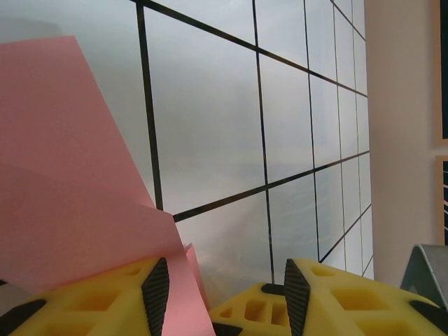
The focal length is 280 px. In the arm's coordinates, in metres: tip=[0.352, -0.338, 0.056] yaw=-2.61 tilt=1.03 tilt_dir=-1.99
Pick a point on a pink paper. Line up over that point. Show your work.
Pink paper: at (59, 133)
Where the gripper would land: (143, 251)
Error right in the image ≈ -0.038 m
Error up in the image ≈ 0.046 m
Image right, in the arm's axes = (cos(yaw), sin(yaw)) = (cos(-2.61), sin(-2.61)) = (-0.862, -0.507)
Image up, in the arm's axes = (-sin(yaw), cos(yaw)) = (0.507, -0.862)
Move = error right × image right + error up × image up = -0.038 × (-0.862, -0.507) + 0.046 × (0.507, -0.862) = (0.056, -0.020) m
Goal = tip + move = (0.352, -0.338) + (0.056, -0.020) = (0.408, -0.358) m
Distance to move = √(0.056² + (-0.020)²) = 0.059 m
Lined up before the move (within 0.02 m)? 0.059 ≥ 0.02, so no
